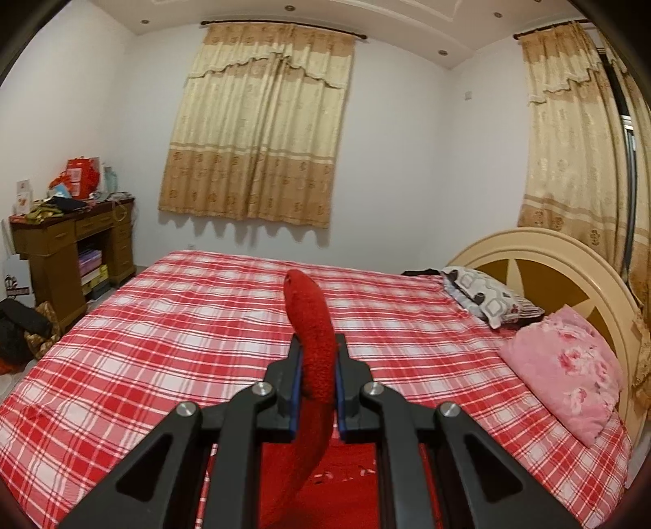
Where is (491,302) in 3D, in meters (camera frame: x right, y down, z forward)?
(0.827, 0.118, 0.976)

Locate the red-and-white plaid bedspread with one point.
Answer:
(183, 326)

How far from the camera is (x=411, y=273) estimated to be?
6.497ft

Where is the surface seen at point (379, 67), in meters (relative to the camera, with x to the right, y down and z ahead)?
(0.570, -1.953, 1.649)

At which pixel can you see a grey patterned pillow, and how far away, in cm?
[484,295], 103.7 cm

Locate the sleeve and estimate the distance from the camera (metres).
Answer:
(310, 326), 0.109 metres

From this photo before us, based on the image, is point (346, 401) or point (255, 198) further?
point (255, 198)

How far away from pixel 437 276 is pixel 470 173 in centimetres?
89.7

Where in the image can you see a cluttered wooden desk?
(68, 245)

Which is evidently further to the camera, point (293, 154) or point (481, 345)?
point (293, 154)

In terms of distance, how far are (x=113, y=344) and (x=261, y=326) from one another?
1.442 ft

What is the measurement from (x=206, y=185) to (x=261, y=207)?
0.512 meters

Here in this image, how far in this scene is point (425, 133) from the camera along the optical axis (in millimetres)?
1912

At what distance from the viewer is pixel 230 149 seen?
174.3 centimetres

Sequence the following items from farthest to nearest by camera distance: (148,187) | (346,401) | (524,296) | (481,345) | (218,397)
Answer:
(148,187) → (524,296) → (481,345) → (218,397) → (346,401)

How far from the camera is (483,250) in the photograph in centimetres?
141.3

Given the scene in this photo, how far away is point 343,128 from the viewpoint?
1.849 metres

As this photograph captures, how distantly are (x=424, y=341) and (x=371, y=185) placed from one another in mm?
1629

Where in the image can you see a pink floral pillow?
(566, 366)

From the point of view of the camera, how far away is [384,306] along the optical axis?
102.9cm

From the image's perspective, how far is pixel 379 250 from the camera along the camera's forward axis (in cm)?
226.0

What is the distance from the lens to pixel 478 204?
4.956 feet

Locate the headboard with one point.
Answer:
(549, 261)
